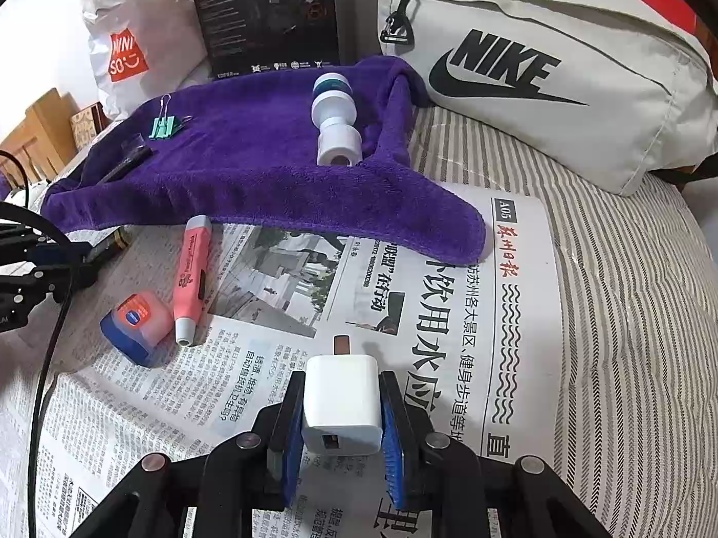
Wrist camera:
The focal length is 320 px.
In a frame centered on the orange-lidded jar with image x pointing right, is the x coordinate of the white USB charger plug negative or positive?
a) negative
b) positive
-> b
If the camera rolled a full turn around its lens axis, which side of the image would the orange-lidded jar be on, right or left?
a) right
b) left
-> b
